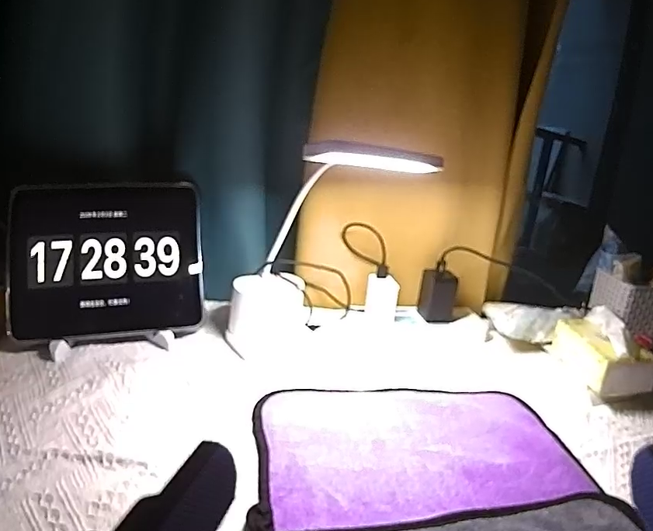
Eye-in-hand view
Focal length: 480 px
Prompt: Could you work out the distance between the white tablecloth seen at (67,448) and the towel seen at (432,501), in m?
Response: 0.319 m

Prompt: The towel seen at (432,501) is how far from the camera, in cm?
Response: 34.2 cm

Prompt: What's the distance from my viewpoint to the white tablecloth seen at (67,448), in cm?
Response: 35.2 cm

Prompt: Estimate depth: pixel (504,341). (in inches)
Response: 26.1 in

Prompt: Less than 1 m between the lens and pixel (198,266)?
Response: yep

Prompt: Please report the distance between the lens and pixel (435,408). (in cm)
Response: 47.2 cm

